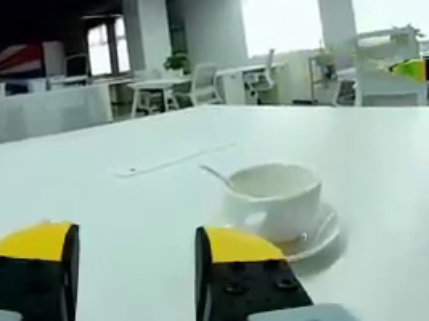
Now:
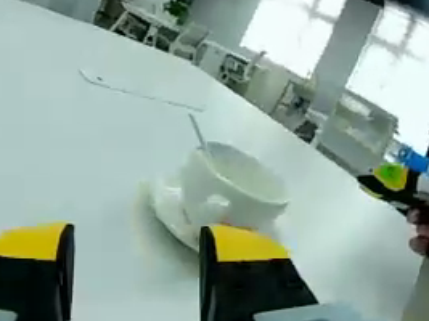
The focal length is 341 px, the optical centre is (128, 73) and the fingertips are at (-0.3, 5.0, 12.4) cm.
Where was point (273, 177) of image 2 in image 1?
[298, 169]
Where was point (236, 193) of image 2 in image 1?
[267, 203]
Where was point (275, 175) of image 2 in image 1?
[299, 166]
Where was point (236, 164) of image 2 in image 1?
[260, 178]
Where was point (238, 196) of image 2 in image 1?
[271, 204]
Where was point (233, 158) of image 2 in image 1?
[256, 174]
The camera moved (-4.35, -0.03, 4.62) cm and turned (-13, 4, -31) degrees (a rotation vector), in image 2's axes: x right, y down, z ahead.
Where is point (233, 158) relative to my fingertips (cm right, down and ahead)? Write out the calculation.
Same point in image 1: (256, 174)
Lens distortion: noticeable, but triangulation still works here
Corrected for the turn = (256, 174) rotated by (13, -4, 31) degrees = (179, 137)
Parallax in x = 179 - 233 = -54 px
Pixels from centre = 179 - 128 = 51 px
Depth = (focal length * move right - pixels from centre * move ahead) / parallax = (341 * (-4.35) - 51 * 4.62) / (-54) = (-1483.35 - 235.62) / (-54) = -1718.97 / (-54) = 31.8 cm
Right of the camera ~ 10.5 cm
Down from the camera ~ 8.4 cm
From the fingertips = (right, down, depth) - fingertips = (10.5, 8.4, 31.8) - (-0.3, 5.0, 12.4) = (10.8, 3.4, 19.4) cm
Is that point where the fingertips would close? no
